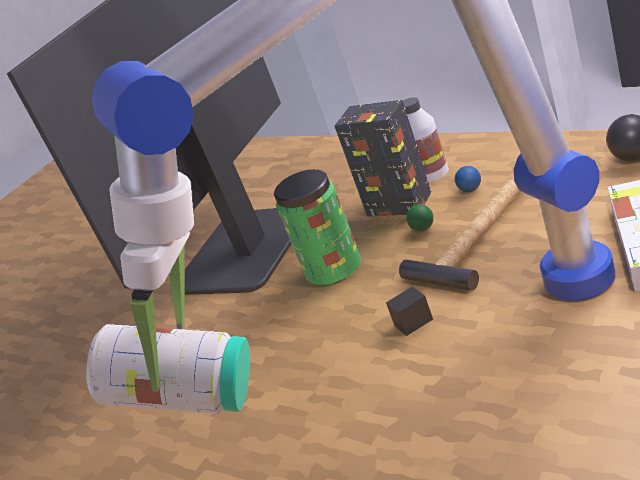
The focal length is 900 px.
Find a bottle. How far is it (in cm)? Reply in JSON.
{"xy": [426, 140], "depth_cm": 139.4}
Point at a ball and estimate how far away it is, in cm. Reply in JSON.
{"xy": [467, 178], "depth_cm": 134.0}
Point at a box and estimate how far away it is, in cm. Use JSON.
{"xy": [383, 157], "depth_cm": 132.3}
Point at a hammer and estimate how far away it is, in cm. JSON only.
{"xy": [461, 247], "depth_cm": 121.0}
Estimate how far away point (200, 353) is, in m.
0.841
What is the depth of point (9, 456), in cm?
119.5
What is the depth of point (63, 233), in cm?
174.2
